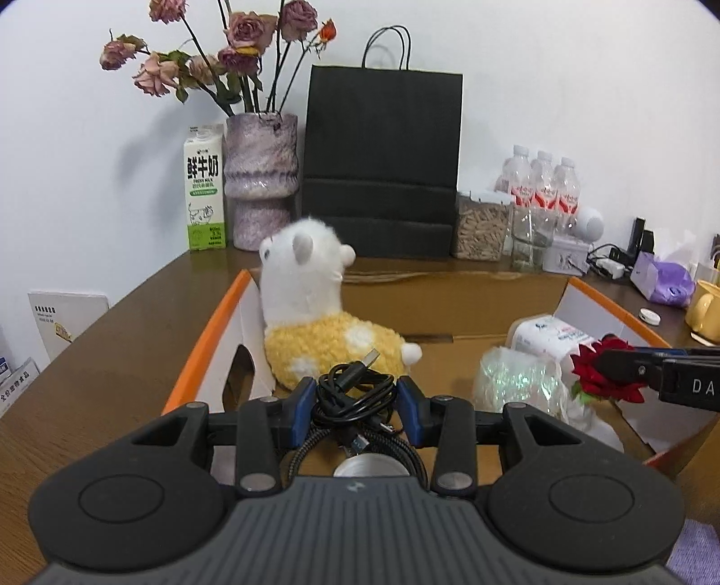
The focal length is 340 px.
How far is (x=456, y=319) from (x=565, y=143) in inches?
22.50

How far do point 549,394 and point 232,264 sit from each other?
47.8 cm

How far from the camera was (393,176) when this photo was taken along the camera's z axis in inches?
20.36

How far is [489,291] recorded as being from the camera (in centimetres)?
30.6

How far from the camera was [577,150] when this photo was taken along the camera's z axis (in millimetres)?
577

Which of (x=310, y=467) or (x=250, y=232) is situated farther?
(x=250, y=232)

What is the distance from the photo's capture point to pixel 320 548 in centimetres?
4.2

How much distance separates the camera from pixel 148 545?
0.035 m

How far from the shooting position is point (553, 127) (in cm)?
56.2

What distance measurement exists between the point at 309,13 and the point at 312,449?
0.531 meters

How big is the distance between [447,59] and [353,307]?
0.556 meters

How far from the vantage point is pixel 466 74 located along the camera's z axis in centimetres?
52.8

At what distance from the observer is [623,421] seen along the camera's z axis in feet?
0.671

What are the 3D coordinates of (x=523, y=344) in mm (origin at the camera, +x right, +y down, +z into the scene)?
(140, 37, 258)

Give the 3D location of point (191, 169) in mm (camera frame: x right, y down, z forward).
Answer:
(-295, -233, 514)

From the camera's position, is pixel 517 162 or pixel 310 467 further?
pixel 517 162

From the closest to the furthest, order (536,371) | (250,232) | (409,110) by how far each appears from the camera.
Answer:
(536,371)
(409,110)
(250,232)

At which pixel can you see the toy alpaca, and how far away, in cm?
(315,315), 21.9 cm
